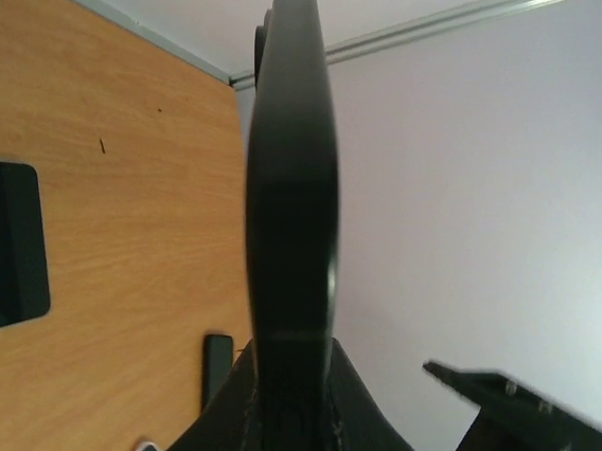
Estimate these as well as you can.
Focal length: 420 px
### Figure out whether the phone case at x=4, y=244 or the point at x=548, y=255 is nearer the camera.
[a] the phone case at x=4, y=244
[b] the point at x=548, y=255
[a]

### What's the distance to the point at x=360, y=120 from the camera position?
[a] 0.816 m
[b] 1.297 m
[a]

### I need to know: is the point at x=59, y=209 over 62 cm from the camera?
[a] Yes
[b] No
[b]

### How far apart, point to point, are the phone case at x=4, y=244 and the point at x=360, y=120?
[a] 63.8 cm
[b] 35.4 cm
[a]

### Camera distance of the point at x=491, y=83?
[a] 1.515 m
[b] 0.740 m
[b]

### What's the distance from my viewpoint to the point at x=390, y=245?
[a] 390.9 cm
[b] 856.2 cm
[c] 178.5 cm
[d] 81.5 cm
[d]

